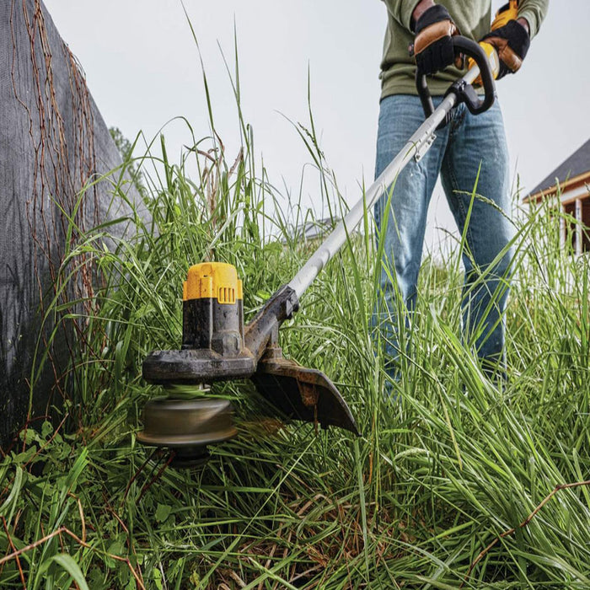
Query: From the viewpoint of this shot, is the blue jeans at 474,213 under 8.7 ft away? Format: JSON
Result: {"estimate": true}
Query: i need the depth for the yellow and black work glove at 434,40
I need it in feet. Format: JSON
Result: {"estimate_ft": 5.8}
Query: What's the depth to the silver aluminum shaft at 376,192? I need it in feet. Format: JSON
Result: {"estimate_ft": 5.0}
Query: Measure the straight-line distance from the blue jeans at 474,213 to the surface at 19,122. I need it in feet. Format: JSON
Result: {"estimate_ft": 3.9}
